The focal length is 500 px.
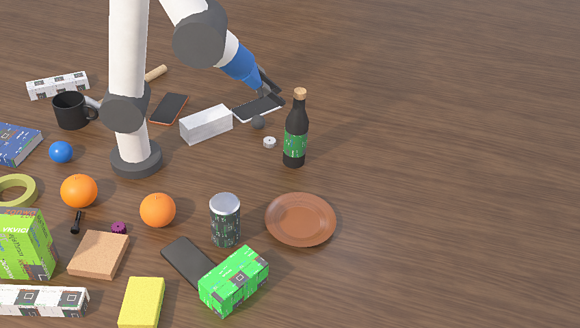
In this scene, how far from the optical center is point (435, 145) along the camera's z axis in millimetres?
1449

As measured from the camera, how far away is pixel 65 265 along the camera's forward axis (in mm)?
1074

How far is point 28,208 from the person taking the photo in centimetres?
97.9

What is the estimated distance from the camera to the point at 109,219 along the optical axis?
46.19 inches

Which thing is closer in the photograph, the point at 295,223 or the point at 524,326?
the point at 524,326

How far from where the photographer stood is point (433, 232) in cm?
120.8

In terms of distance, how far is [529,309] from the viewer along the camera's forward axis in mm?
1070

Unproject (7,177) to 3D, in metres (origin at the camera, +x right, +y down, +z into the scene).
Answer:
(-0.687, 0.032, 1.218)

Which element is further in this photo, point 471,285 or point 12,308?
point 471,285

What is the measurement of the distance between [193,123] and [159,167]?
0.156 m

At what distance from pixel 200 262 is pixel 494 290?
64.8cm

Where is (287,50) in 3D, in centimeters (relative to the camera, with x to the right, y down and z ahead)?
(-0.9, -40.3, 178.3)

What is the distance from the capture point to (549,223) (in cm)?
125.4

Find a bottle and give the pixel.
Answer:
(296, 132)

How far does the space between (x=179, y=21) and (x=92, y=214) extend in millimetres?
522

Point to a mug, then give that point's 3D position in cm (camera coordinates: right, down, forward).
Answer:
(74, 114), at (-58.8, -13.5, 136.4)

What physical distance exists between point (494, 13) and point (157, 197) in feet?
5.515

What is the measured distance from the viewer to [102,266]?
1.052 m

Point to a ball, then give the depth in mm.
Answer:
[61,152], 1263 mm

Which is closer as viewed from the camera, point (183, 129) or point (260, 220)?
point (260, 220)

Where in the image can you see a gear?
(269, 142)
